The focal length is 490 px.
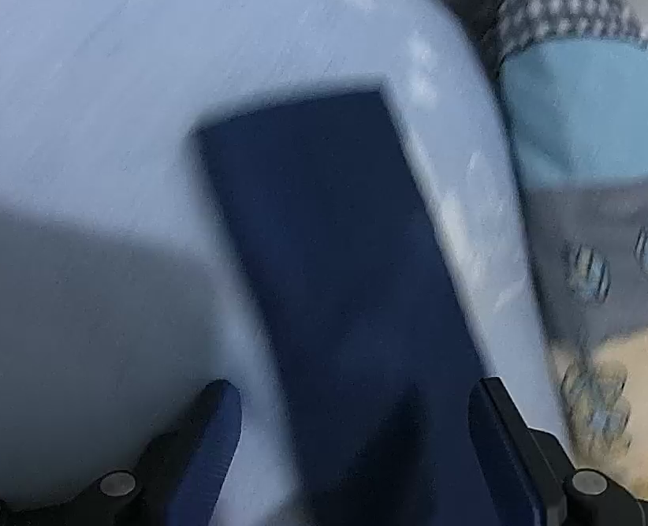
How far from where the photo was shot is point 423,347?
153 mm

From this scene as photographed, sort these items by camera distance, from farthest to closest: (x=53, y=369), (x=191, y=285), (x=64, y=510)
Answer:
(x=191, y=285) → (x=53, y=369) → (x=64, y=510)

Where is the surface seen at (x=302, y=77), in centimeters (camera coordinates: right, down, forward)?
(-0.9, -7.0, 17.3)

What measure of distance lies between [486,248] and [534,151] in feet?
0.35

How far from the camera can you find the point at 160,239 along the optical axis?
0.359ft

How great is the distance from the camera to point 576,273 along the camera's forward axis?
0.34 metres

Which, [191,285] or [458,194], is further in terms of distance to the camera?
[458,194]

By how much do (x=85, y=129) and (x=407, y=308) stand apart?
4.32 inches

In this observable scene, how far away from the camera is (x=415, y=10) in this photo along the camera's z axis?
0.29 m

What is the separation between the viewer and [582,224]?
33.0 cm

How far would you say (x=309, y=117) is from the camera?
156 mm

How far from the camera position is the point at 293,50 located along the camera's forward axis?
0.17m

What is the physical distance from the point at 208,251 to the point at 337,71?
0.376 ft

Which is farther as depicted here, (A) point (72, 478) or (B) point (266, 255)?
(B) point (266, 255)

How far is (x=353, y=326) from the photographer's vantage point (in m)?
0.14

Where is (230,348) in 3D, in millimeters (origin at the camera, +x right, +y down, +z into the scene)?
(-23, 21, 118)

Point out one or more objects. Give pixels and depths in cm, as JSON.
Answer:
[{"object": "sleeve", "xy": [348, 298], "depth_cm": 14.3}]

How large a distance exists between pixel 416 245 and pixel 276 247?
0.06m
